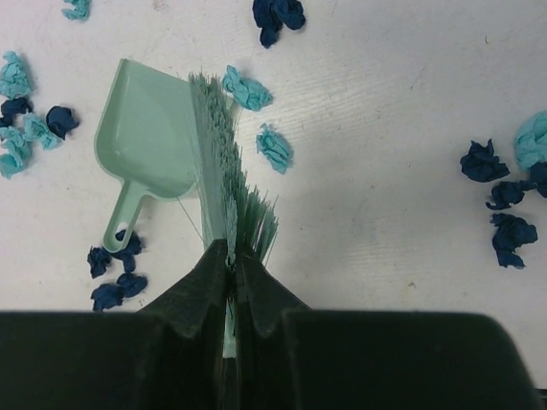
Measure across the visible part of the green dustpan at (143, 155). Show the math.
Physical span ~ 11.0 cm
Opposite edges: (96, 156), (192, 154)
Span in the image = sqrt((192 - 96)**2 + (156 - 154)**2) = 96 px
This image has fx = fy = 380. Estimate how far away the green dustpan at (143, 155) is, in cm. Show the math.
Depth = focal length * physical span / span in the image = 380 * 11.0 / 96 = 43.5 cm
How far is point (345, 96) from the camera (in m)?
0.353
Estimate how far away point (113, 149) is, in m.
0.445
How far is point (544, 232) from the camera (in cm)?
31.6
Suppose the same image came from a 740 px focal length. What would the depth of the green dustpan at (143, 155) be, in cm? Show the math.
Depth = focal length * physical span / span in the image = 740 * 11.0 / 96 = 84.8 cm
